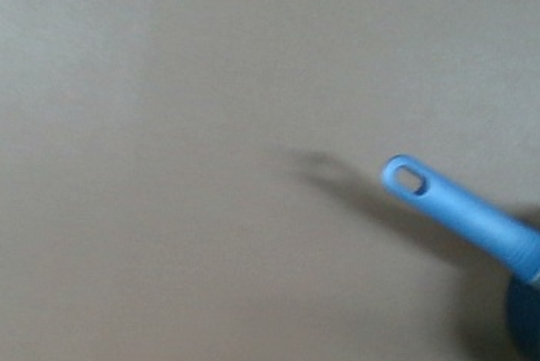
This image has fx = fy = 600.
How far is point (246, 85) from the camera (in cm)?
52.7
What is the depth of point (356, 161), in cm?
53.7
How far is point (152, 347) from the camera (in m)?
0.589
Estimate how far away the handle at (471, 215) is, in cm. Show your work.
Physical size ≈ 3.1 cm
Edge pixels: (460, 235), (481, 198)
Apparent size = √((481 - 460)² + (235 - 198)²) = 43 px
Distance from the camera = focal length · physical size / apparent size = 600 · 3.1 / 43 = 43.3 cm
